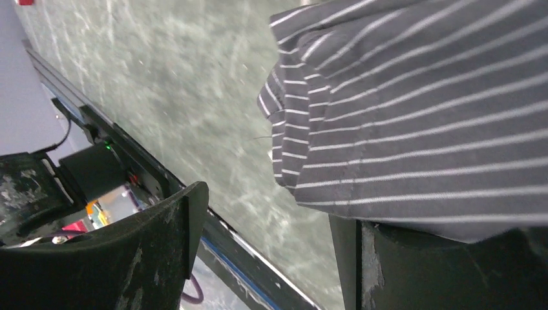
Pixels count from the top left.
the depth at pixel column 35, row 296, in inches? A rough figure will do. Roughly 2 inches.
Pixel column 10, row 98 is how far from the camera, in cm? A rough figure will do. It's about 48 centimetres away.
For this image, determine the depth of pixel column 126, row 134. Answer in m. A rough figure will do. That's 0.34 metres.
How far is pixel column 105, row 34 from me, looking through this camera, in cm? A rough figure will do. Around 25 centimetres.
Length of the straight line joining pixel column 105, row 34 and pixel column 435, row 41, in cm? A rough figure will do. roughly 27 centimetres
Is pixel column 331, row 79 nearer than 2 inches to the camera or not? no
